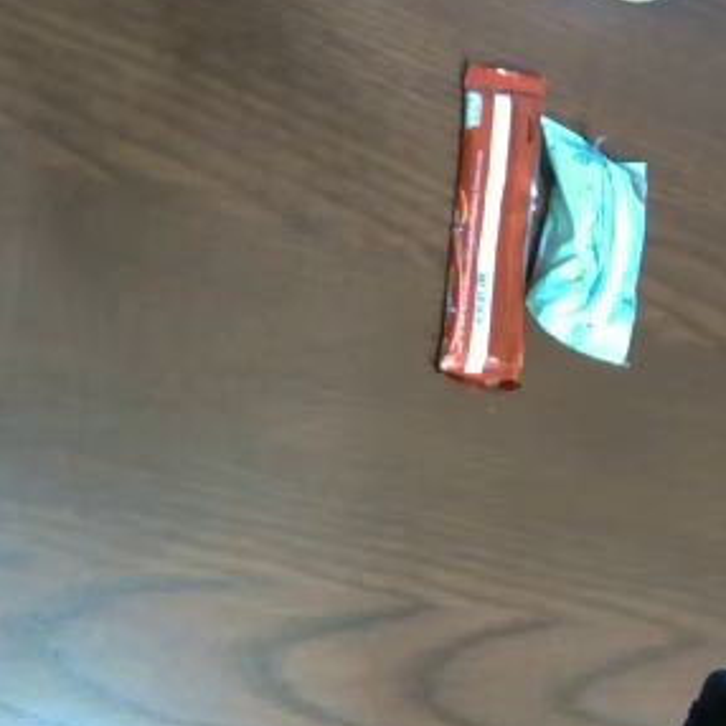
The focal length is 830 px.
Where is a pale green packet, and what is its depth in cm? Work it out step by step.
Pixel: (590, 255)
Endpoints: (579, 350), (597, 148)
Size in the image = √((597 - 579)² + (350 - 148)²) = 203 px
Real size ≈ 11.3 cm
Depth = focal length · real size / size in the image = 830 · 11.3 / 203 = 46.2 cm
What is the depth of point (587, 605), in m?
0.487
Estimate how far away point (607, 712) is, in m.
0.492
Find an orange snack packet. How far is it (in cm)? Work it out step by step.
Pixel: (503, 95)
Endpoints: (478, 384), (508, 70)
Size in the image = √((508 - 478)² + (384 - 70)²) = 315 px
Real size ≈ 17.5 cm
Depth = focal length · real size / size in the image = 830 · 17.5 / 315 = 46.1 cm
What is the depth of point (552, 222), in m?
0.461
